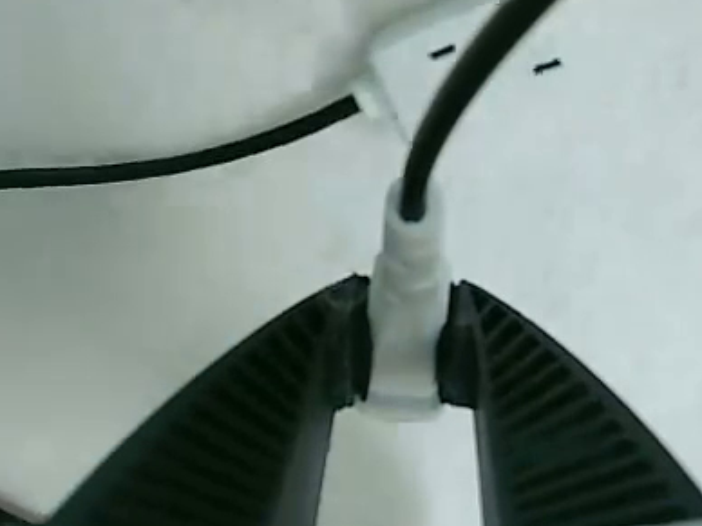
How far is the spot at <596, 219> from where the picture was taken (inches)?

8.5 in.

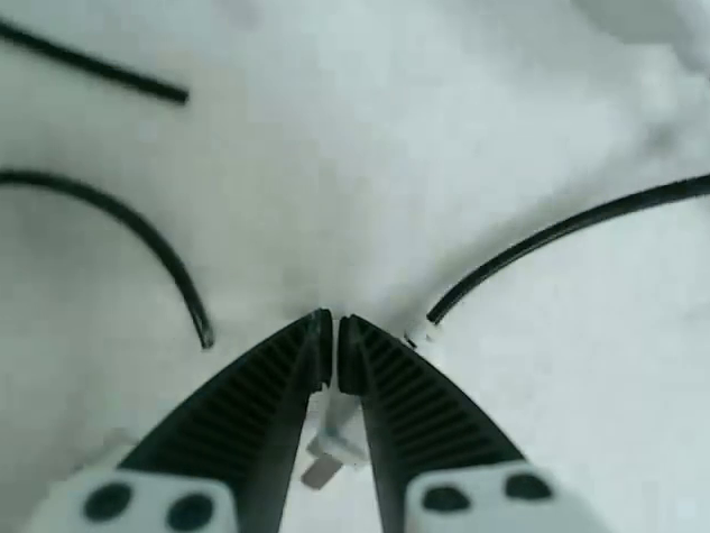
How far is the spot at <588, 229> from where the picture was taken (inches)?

4.4 in.

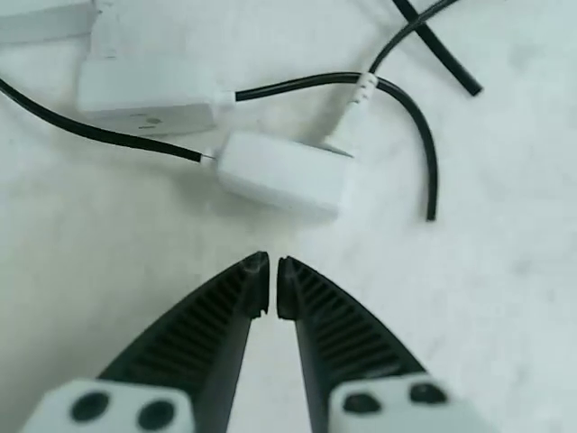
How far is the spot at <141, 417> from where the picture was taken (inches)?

2.8 in.

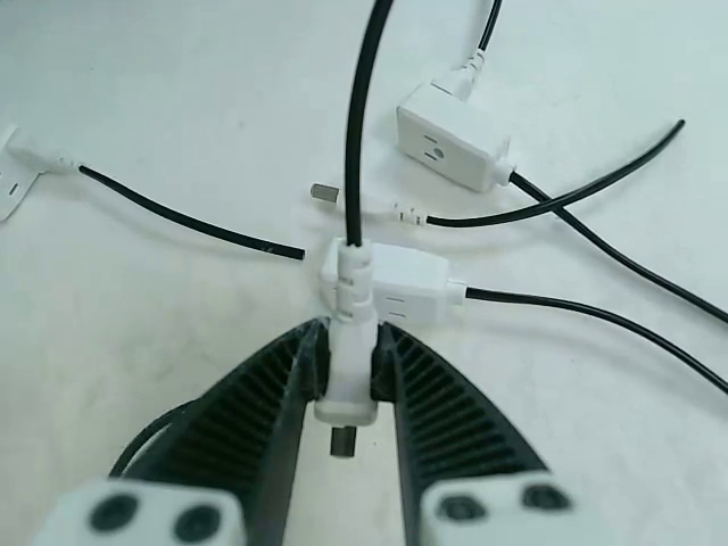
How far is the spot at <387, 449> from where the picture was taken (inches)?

7.7 in.

